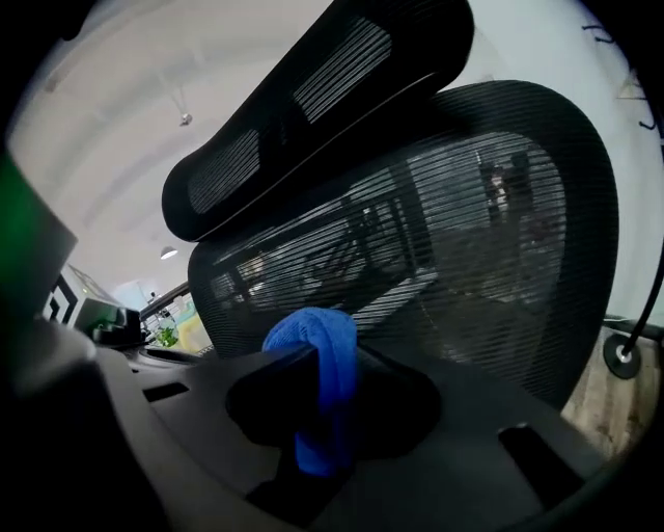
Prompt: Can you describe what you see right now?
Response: I see a blue cloth draped over a dark part of my gripper, with a black mesh office chair behind it in a room with a pale ceiling.

Prompt: depth from camera for the cloth at 337,358
Answer in metres. No need to be exact. Just the number.
Response: 0.09

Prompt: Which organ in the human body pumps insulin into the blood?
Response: The pancreas

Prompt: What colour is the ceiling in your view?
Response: White or pale grey

Prompt: What depth does the camera see the surface at 367,327 at? Answer in metres. No need to be exact. Just the number.
Response: 0.13

